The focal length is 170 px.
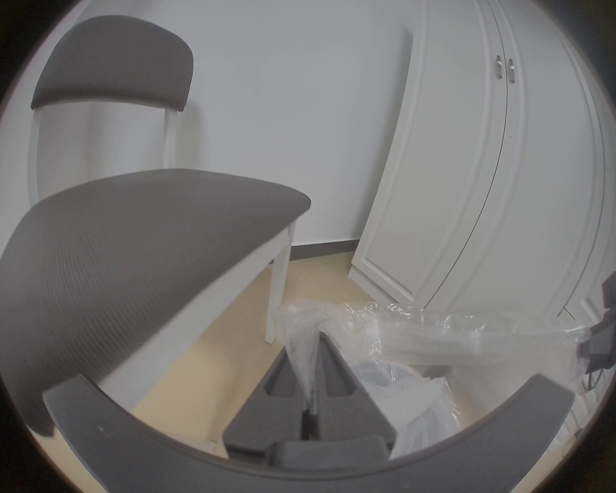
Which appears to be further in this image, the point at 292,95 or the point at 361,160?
the point at 361,160

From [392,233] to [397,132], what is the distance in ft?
1.346

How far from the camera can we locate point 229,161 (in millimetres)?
504

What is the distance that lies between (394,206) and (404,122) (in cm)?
34.1

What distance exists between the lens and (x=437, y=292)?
488 mm

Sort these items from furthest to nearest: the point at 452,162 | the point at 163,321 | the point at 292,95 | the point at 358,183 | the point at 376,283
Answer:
the point at 358,183 > the point at 376,283 > the point at 292,95 > the point at 452,162 > the point at 163,321

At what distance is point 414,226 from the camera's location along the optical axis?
54.4 centimetres

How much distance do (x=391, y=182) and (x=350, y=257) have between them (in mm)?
574

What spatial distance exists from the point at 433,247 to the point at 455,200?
174mm

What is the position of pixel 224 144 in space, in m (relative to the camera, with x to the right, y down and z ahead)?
(-0.276, -0.339, 0.462)

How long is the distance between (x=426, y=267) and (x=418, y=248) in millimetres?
74

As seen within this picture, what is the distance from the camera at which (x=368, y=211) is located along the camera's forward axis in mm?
1021

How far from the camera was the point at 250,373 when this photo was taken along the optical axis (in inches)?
14.39

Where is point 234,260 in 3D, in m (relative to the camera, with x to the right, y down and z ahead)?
(-0.046, 0.009, 0.098)

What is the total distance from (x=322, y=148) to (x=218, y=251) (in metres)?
0.715

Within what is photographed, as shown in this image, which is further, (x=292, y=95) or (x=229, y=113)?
(x=292, y=95)

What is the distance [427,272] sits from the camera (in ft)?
1.698

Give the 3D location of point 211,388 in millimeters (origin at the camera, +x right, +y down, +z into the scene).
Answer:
(-241, 353, 300)

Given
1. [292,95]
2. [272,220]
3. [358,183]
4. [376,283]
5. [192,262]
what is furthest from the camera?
[358,183]

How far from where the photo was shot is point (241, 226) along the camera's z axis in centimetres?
11.8

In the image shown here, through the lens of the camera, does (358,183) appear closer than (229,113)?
No

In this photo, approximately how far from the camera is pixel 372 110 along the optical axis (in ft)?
2.107

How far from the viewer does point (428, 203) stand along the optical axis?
487 millimetres
